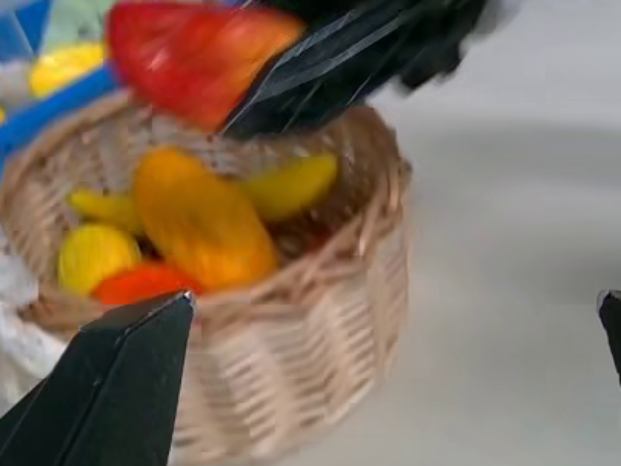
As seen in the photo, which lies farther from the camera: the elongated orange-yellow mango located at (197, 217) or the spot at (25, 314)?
The elongated orange-yellow mango located at (197, 217), by depth.
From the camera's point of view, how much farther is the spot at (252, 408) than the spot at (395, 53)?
Estimated 7.4 centimeters.
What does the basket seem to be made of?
It seems to be made of woven wicker.
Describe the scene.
A light brown woven basket sits on a pale surface, holding yellow, orange and red items that look like fruit. Above it is a blurry red-orange item next to something black and shiny. Dark gripper fingers show at the left and right edges, and there are blue and yellow things in the upper left.
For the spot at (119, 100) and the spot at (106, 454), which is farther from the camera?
Probably the spot at (119, 100).
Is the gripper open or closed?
The gripper is open, with its two dark fingers spread wide apart.
